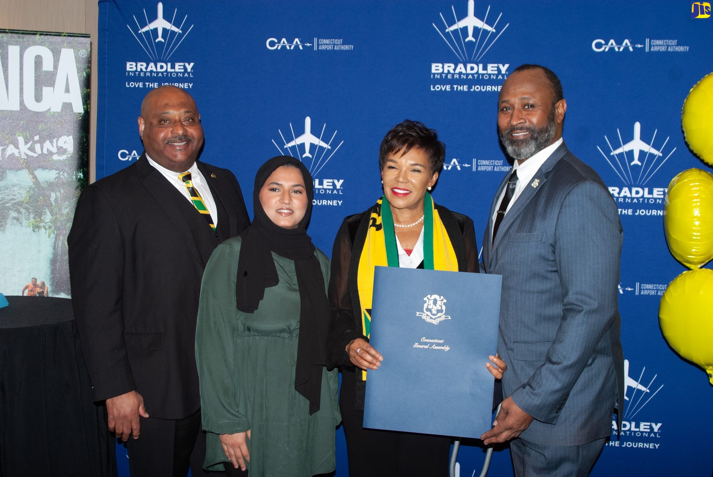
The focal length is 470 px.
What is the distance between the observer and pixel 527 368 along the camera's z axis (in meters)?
2.01

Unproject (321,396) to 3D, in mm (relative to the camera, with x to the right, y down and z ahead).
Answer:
(-161, 735, 2168)

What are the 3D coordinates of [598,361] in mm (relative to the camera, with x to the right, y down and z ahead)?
(1032, 525, 1988)

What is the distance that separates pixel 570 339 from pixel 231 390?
1414mm

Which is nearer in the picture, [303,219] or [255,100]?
[303,219]

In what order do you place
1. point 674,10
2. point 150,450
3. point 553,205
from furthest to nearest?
point 674,10
point 150,450
point 553,205

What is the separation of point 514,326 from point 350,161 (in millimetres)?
1730

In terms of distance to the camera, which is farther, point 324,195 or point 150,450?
point 324,195

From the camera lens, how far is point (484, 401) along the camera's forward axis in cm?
193

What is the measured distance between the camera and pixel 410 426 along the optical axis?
1958 mm

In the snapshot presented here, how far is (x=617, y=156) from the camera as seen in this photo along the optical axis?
3.14 metres

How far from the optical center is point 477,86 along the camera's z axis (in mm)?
3205

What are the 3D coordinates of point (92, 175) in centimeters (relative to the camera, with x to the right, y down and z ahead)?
(-200, -48, 354)

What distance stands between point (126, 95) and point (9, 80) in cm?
72

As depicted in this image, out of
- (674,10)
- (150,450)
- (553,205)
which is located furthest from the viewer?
(674,10)

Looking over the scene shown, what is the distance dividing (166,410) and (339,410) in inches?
33.1

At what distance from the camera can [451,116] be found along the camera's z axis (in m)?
3.22

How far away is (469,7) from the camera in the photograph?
3150 millimetres

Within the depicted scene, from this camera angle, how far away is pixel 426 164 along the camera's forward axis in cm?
224

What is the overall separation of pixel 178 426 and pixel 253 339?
687 millimetres

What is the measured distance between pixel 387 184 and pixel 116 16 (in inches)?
99.1

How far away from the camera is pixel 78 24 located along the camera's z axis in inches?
140

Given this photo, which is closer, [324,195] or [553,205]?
[553,205]
